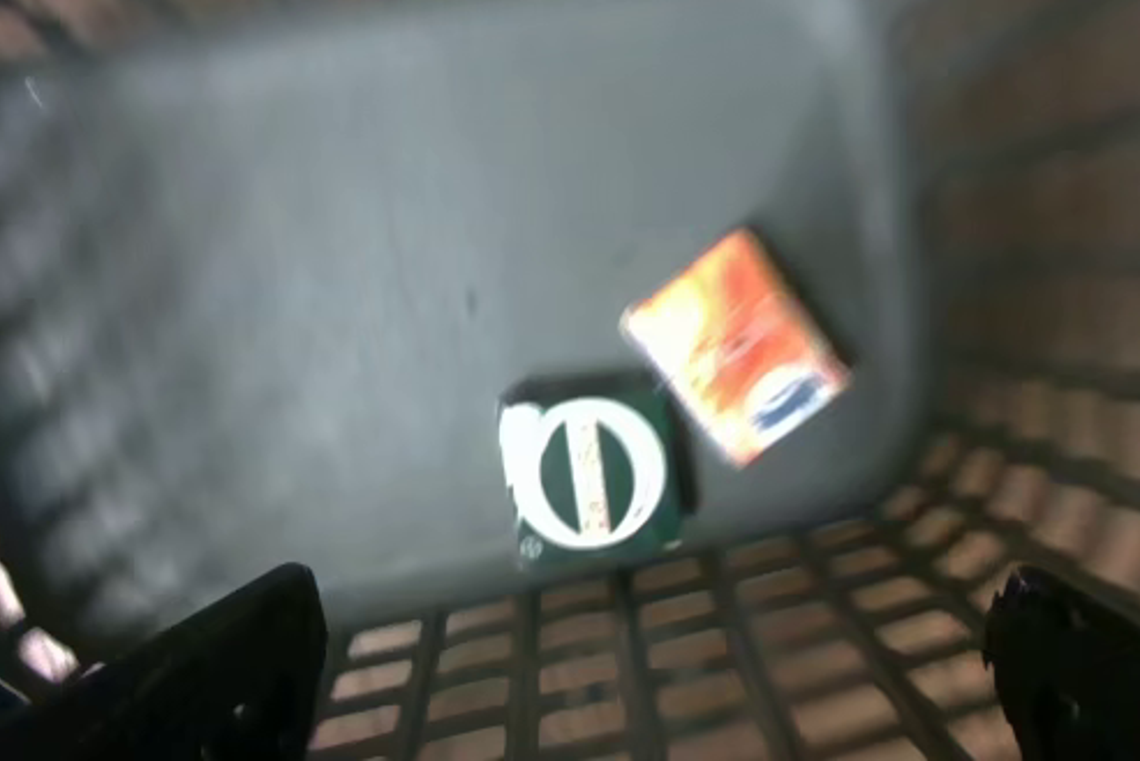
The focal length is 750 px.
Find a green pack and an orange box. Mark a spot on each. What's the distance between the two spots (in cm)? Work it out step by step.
Green pack: at (590, 473), depth ≈ 28.9 cm
Orange box: at (738, 345), depth ≈ 29.6 cm
Gap in the image plane ≈ 7.5 cm
Depth gap = 29.6 - 28.9 = 0.7 cm
Distance = sqrt(gap in the image plane^2 + depth gap^2) = sqrt(7.5^2 + 0.7^2) = 7.5 cm
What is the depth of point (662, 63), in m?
0.292
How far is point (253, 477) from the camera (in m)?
0.293
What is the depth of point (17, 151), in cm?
26.5
